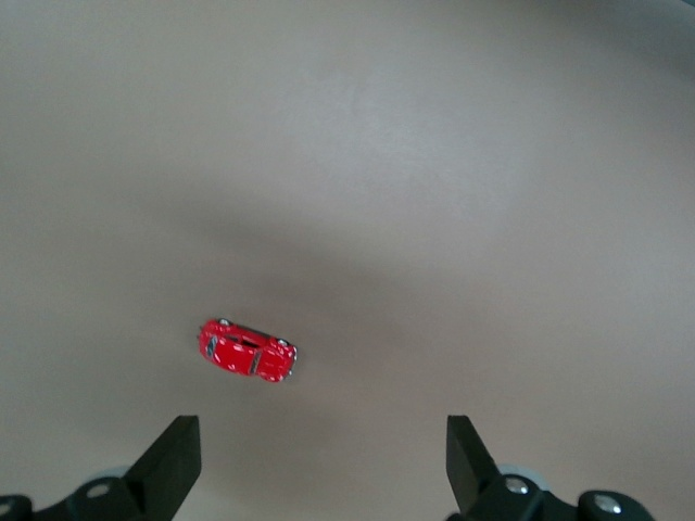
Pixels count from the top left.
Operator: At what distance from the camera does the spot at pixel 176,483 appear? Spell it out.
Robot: thirteen centimetres
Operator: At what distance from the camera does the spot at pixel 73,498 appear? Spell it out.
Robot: ten centimetres
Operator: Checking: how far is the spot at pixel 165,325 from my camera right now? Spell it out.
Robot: thirty-seven centimetres
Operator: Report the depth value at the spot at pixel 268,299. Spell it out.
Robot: thirty-six centimetres
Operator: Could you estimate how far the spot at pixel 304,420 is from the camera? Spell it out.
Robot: thirty-nine centimetres
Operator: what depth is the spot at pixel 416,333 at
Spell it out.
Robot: thirty-six centimetres
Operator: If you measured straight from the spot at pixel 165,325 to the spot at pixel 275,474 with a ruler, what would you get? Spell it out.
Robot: eighteen centimetres
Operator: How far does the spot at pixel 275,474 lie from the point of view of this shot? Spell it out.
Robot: forty-one centimetres
